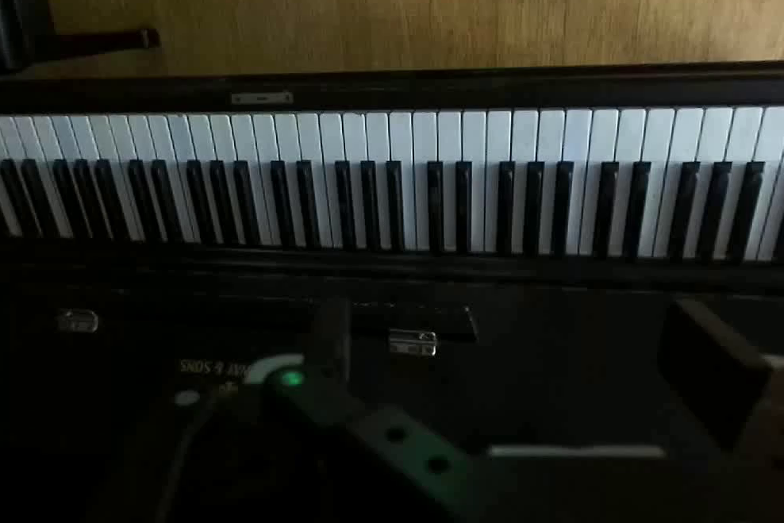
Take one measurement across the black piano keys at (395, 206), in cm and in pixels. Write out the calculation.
Physical size: about 9.8 cm
Edges: (393, 161), (397, 251)
Apparent size = sqrt((397 - 393)^2 + (251 - 161)^2) = 90 px
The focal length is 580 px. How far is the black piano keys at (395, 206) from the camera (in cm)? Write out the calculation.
Depth = focal length * physical size / apparent size = 580 * 9.8 / 90 = 63.2 cm
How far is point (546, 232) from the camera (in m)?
0.58
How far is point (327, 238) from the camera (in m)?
0.64
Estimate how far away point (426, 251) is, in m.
0.62
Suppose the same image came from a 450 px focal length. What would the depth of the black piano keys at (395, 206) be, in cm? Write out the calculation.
Depth = focal length * physical size / apparent size = 450 * 9.8 / 90 = 49.0 cm
